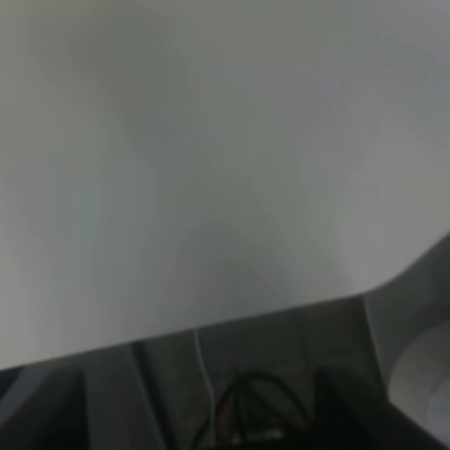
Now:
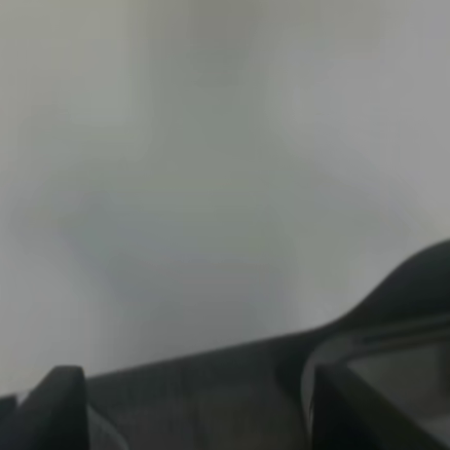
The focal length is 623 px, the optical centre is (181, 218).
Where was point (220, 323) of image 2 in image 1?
[274, 294]
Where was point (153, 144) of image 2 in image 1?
[201, 137]
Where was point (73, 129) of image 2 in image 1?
[123, 127]
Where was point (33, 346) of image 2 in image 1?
[107, 316]
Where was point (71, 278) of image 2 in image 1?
[135, 260]
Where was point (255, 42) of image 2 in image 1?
[297, 32]
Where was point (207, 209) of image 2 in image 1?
[256, 195]
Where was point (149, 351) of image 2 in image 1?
[211, 319]
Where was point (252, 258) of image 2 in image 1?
[302, 238]
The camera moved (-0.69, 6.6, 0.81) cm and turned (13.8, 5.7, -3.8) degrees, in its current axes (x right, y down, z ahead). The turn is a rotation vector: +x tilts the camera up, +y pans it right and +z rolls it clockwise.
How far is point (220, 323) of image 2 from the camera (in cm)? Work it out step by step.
In image 1: (274, 294)
Lens distortion: small
With the camera's turn undone = (274, 294) rotated by (-13.8, -5.7, 3.8) degrees = (204, 457)
Parallax in y = 457 - 323 = 134 px
Pixels from centre = 457 - 218 = 239 px
Depth = (focal length × move down - pixels from centre × move ahead) / parallax = (623 × 6.6 - 239 × 0.81) / 134 = (4111.8 - 193.59) / 134 = 3918.21 / 134 = 29.2 cm
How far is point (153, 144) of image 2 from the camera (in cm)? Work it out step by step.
In image 1: (201, 137)
Lens distortion: small
With the camera's turn undone = (201, 137) rotated by (-13.8, -5.7, 3.8) degrees = (139, 287)
Parallax in y = 287 - 144 = 143 px
Pixels from centre = 287 - 218 = 69 px
Depth = (focal length × move down - pixels from centre × move ahead) / parallax = (623 × 6.6 - 69 × 0.81) / 143 = (4111.8 - 55.89) / 143 = 4055.91 / 143 = 28.4 cm
